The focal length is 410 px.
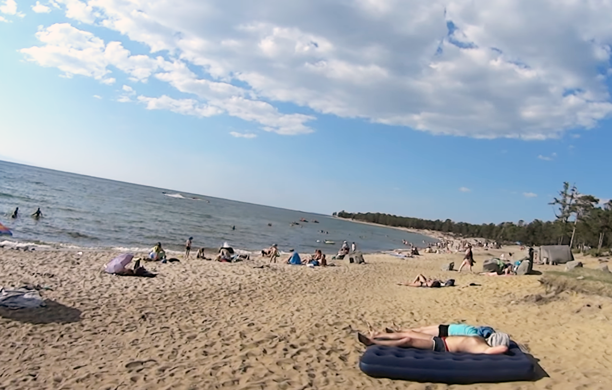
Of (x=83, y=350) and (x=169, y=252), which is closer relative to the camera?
(x=83, y=350)

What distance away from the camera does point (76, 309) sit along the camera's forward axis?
8.14m

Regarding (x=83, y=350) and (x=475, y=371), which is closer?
(x=475, y=371)

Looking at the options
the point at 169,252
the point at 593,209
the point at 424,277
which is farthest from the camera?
the point at 593,209

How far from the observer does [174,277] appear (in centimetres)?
1291

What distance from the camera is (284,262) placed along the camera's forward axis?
69.5 ft

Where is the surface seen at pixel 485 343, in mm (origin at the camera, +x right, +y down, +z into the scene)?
(2569, 2116, 5820)

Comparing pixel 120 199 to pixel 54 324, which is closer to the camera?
pixel 54 324

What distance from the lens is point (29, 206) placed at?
33719 millimetres

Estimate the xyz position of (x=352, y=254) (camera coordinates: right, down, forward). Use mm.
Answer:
(2813, 3568, 24578)

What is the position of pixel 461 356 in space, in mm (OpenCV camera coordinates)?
(2091, 2166, 5465)

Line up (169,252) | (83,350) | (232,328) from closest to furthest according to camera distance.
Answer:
(83,350) < (232,328) < (169,252)

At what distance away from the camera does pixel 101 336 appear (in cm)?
676

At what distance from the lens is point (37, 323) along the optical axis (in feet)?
23.0

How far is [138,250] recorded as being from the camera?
20.7 metres

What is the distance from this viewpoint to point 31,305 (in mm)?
7500

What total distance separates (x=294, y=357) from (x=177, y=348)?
1.83m

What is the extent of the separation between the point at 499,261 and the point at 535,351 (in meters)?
12.4

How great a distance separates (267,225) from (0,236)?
40.3 m

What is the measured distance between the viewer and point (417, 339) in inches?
233

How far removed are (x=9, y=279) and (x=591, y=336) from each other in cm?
1300

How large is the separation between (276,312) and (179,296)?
267 cm

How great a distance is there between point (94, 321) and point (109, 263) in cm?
555
